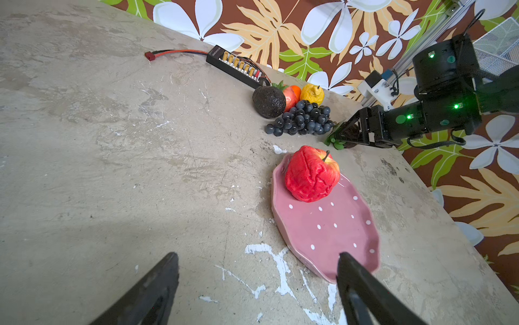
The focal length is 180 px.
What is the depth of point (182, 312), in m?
0.16
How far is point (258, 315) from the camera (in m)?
0.18
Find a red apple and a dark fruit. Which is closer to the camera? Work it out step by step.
Red apple: pixel (312, 176), depth ≈ 23.7 cm
Dark fruit: pixel (269, 99), depth ≈ 34.7 cm
Compare the depths: 23.7 < 34.7
Answer: red apple
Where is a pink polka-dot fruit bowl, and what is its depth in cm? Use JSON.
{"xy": [327, 227], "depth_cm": 27.2}
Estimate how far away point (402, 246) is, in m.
0.34
